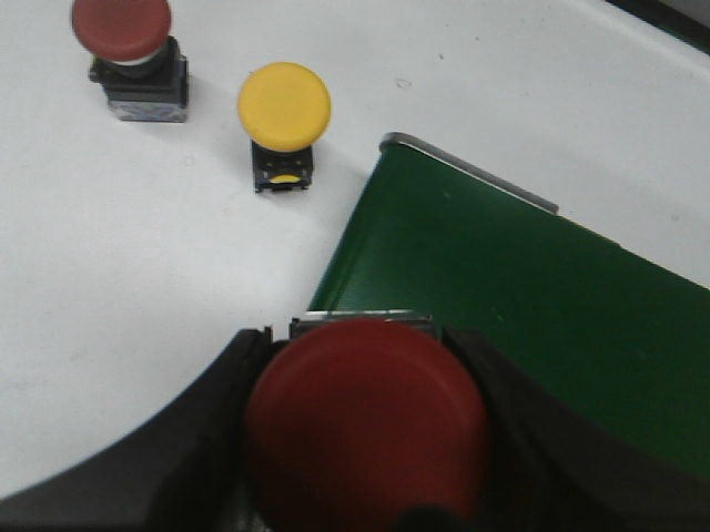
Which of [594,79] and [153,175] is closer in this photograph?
[153,175]

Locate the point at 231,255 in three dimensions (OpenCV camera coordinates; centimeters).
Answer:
(-6.4, 0.7, 28.1)

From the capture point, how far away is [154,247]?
0.906 feet

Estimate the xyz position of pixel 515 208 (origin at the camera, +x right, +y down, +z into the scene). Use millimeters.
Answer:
(69, -14, 235)

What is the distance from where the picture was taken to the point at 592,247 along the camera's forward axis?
237mm

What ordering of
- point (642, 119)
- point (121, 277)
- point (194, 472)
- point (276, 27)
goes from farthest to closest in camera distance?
1. point (642, 119)
2. point (276, 27)
3. point (121, 277)
4. point (194, 472)

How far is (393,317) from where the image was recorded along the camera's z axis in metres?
0.134

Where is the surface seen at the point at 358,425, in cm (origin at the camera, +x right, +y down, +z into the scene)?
(0.0, 2.9, 8.6)

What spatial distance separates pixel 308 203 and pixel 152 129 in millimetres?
91

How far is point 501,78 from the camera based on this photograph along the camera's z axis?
32.8cm

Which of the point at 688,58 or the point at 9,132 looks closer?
the point at 9,132

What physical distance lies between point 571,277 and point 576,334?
2.4 centimetres

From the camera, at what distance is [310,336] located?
0.313 ft

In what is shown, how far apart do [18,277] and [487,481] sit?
0.253 metres

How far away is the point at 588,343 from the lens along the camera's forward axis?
0.228 metres

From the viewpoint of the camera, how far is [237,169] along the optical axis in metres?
0.292

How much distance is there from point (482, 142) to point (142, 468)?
0.282 metres

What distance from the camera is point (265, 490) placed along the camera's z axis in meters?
0.087

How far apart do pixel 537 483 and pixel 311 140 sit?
0.571 feet

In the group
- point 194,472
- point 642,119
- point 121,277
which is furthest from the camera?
point 642,119

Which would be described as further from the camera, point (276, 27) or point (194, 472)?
point (276, 27)

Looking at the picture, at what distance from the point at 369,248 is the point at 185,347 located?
112 mm

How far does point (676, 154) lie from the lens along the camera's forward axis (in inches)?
13.22
